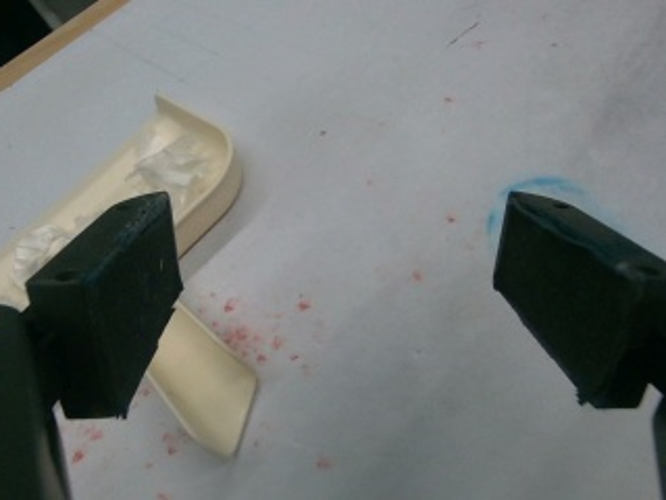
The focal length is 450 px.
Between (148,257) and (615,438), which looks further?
(615,438)

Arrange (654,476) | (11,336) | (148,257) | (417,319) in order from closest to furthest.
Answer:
(11,336)
(148,257)
(654,476)
(417,319)

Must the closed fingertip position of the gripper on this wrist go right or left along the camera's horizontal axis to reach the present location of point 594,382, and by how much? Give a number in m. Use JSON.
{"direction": "right", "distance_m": 0.046}

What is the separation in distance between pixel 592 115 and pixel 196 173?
0.18 m

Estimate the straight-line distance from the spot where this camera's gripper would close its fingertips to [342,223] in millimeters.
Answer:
90

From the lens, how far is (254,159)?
0.23 m

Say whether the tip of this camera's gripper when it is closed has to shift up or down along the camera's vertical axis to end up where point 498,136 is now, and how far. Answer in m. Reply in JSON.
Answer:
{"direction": "up", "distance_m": 0.046}

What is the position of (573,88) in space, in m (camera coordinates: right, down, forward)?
(0.109, -0.074, 0.210)

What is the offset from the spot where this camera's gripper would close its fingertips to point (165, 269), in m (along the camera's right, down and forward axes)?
(-0.038, 0.009, -0.008)

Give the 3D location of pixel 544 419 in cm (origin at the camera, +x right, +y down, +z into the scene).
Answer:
(6.4, 5.2, 14.0)

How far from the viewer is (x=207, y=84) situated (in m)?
0.28

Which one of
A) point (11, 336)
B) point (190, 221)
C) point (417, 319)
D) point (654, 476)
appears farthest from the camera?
point (190, 221)

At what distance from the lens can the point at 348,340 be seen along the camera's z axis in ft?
0.55

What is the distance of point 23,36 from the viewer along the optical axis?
137.4 cm

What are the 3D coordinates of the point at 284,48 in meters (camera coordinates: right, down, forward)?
(-0.031, -0.126, 0.283)

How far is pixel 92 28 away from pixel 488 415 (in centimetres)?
41.3

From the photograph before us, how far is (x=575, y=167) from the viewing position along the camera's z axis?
18.6 cm

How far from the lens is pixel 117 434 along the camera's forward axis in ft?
0.55

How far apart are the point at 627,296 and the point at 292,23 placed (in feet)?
0.93

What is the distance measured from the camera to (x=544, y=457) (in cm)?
13.5

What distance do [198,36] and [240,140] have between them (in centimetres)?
12.7

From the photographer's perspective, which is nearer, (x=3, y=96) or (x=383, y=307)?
(x=383, y=307)

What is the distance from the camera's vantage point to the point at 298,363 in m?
0.17

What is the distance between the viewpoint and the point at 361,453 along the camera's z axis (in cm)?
14.6

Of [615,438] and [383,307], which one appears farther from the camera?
[383,307]

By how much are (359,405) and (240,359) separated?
0.163ft
